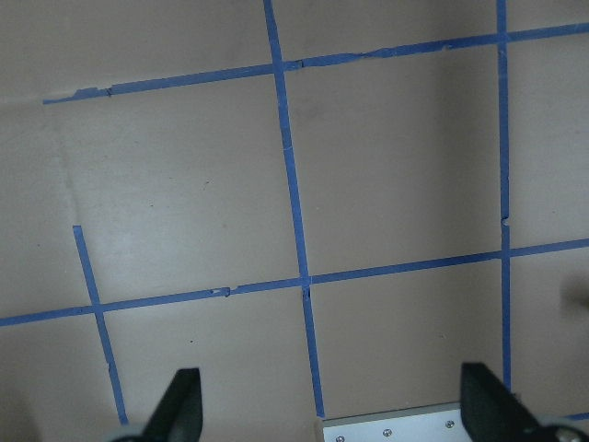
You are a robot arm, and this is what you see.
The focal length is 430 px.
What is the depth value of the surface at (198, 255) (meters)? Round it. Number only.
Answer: 0.49
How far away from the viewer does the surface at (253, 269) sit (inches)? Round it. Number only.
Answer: 20
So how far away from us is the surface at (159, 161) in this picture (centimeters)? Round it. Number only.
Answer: 47
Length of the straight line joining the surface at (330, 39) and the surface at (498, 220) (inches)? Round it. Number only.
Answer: 11
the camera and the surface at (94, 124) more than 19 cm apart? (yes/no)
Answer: yes
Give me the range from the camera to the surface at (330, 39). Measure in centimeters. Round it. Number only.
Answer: 45
